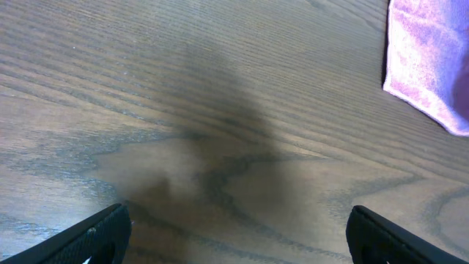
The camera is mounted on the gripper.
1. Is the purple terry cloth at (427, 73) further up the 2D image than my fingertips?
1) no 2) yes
2
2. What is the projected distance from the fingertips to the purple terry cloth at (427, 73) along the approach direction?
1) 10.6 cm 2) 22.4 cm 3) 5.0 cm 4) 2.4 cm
2
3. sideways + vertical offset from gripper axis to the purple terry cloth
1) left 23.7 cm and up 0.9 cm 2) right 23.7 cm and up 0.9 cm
2
